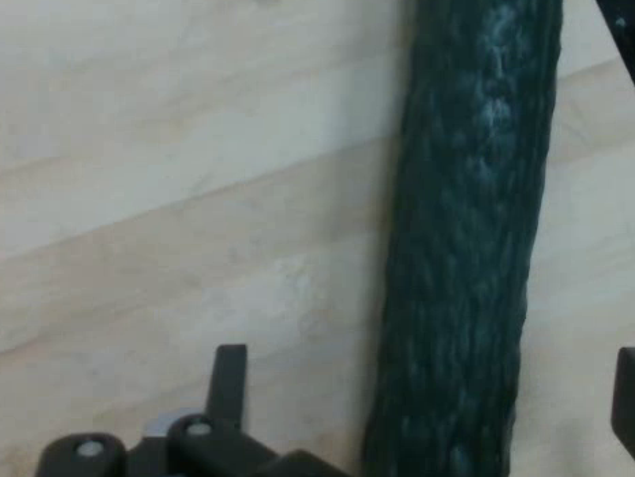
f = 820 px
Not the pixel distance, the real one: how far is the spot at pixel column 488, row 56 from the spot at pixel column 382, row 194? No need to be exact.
0.05 metres.
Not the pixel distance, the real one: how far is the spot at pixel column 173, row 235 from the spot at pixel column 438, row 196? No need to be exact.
0.07 metres.
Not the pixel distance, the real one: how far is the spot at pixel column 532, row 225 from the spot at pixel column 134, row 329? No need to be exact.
0.11 metres.
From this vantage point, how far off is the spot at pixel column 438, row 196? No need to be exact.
0.20 metres.
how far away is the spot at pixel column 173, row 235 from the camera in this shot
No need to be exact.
0.23 metres.
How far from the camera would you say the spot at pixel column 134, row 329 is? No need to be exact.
0.22 metres.
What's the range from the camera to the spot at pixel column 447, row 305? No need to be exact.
0.19 metres.
